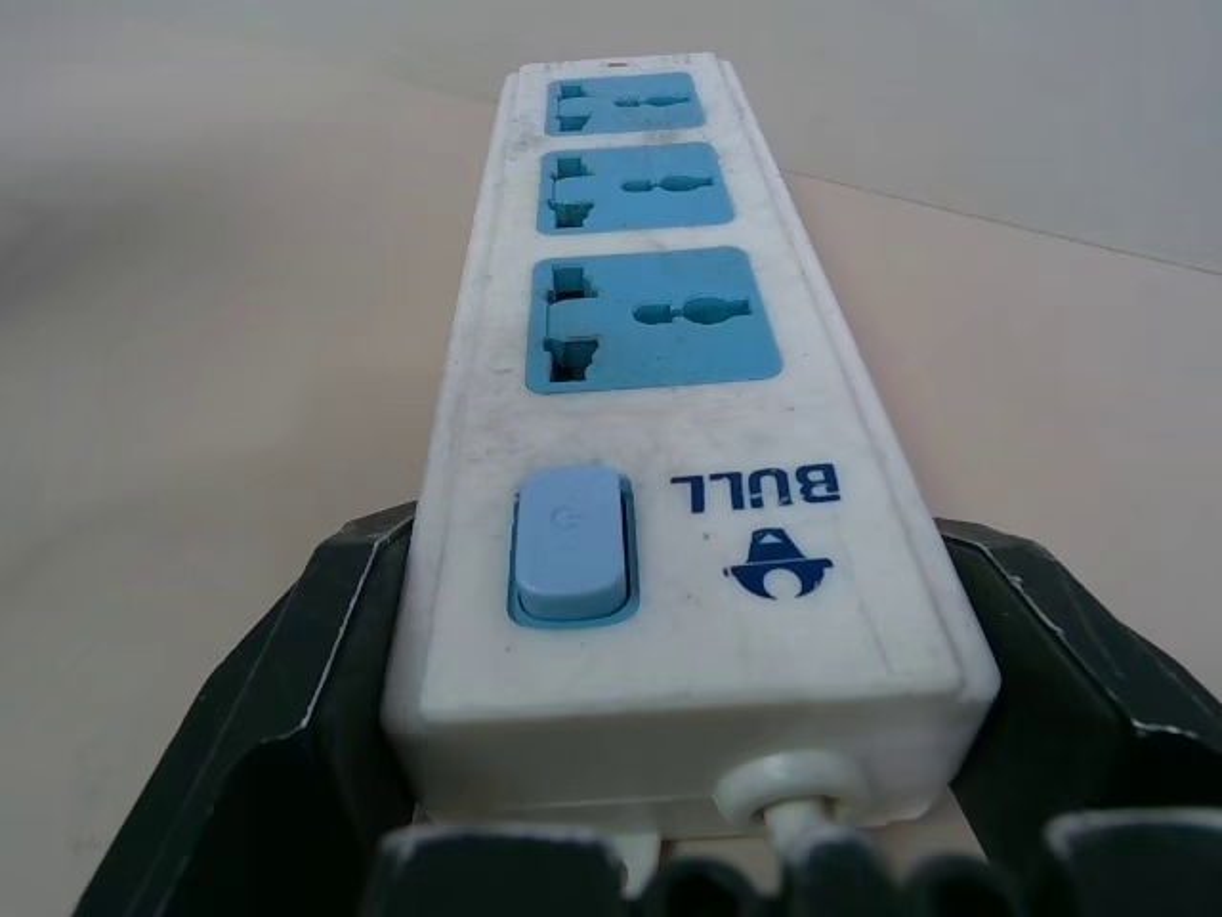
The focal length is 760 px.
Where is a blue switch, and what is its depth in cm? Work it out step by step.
Pixel: (569, 553)
Edge pixels: (514, 545), (625, 545)
Span in the image = 625 - 514 = 111 px
Actual span ≈ 1.1 cm
Depth = focal length × actual span / span in the image = 760 × 1.1 / 111 = 7.5 cm
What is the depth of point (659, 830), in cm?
7.6
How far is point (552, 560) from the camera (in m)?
0.070
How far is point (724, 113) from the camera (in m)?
0.152
